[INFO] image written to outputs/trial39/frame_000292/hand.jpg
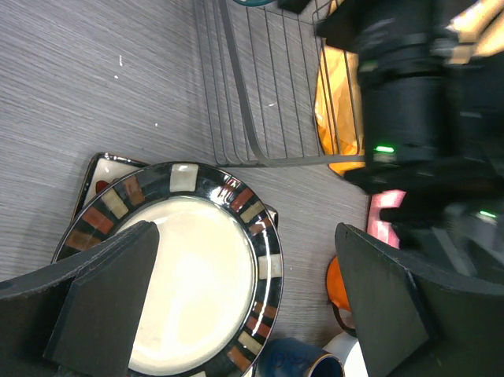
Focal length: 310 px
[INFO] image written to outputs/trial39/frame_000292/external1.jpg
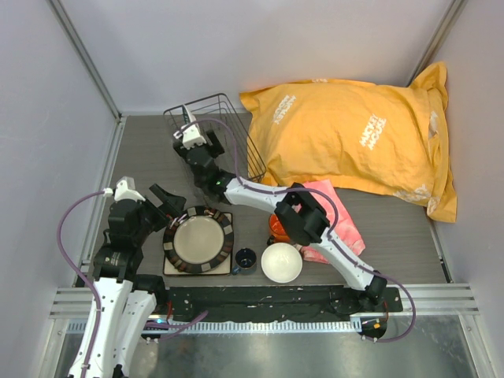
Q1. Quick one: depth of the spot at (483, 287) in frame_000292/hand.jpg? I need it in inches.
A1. 3

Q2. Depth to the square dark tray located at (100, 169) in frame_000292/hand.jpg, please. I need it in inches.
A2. 10

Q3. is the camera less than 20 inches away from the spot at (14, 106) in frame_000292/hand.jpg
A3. yes

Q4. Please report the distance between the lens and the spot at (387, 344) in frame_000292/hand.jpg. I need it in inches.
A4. 4

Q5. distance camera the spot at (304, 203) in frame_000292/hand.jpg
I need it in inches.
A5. 17

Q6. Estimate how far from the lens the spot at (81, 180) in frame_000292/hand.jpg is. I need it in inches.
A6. 10

